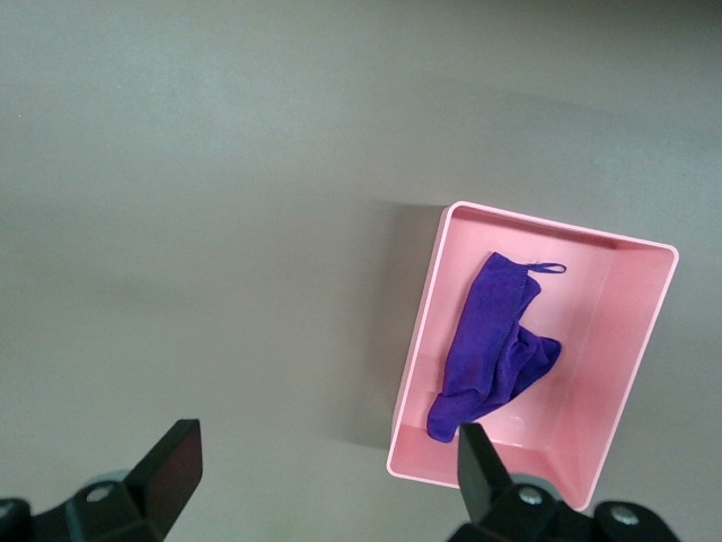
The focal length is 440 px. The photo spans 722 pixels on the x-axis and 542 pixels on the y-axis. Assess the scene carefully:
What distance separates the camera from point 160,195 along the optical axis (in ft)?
1.793

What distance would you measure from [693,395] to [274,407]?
1.841ft

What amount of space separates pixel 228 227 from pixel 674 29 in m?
0.567

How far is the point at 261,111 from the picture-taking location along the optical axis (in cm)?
52.1

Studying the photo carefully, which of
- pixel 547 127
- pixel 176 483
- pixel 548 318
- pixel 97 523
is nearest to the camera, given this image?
pixel 97 523

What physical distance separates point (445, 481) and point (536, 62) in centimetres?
49.8

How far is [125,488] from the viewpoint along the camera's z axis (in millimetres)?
111

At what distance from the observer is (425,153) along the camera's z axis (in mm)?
525

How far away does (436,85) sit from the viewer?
50.9cm

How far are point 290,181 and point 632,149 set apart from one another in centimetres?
41.2

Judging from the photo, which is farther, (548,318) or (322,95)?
(548,318)

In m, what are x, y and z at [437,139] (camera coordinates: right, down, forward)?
(0.088, -0.159, 0.521)

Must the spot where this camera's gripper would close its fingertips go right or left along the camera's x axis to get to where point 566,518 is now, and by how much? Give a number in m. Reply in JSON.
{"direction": "right", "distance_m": 0.058}

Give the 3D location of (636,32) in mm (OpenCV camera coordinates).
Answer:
(309, -273, 490)

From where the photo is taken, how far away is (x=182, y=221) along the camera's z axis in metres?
0.552

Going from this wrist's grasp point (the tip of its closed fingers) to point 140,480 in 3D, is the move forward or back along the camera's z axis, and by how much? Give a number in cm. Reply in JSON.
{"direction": "back", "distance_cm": 5.1}

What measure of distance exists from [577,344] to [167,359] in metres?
0.545

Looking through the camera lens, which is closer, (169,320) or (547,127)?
(547,127)

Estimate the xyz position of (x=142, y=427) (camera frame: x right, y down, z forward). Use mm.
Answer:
(-314, 219, 614)

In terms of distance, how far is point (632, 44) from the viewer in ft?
1.617

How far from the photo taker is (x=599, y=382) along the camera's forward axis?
0.517m

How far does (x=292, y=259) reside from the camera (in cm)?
55.6

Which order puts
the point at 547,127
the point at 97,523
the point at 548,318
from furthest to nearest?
the point at 548,318, the point at 547,127, the point at 97,523

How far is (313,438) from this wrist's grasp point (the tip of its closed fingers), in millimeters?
480

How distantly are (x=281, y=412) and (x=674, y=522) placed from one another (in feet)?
1.885

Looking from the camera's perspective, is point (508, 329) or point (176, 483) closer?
point (176, 483)

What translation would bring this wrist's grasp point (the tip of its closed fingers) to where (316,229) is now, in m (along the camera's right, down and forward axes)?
(-0.048, -0.113, 0.384)
